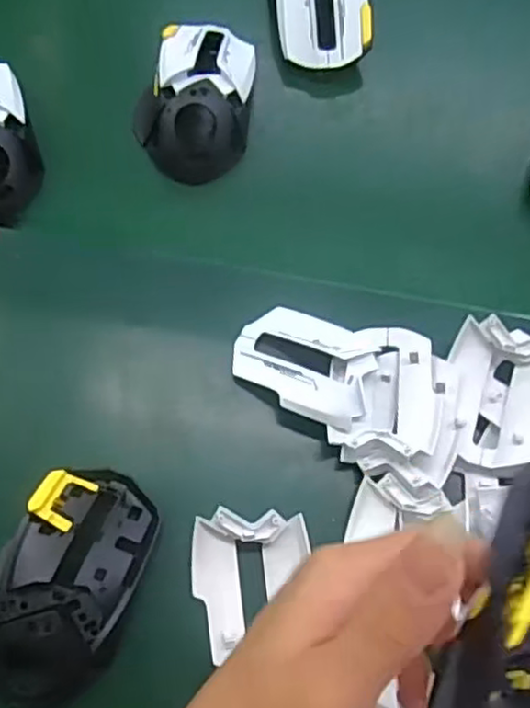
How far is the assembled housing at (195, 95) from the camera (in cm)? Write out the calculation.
Endpoints: (194, 24), (194, 185)
True size ≈ 10.6 cm
Apparent size = 185 - 24 = 161 px
Focal length ≈ 680 px
Depth = focal length · true size / apparent size = 680 · 10.6 / 161 = 44.8 cm
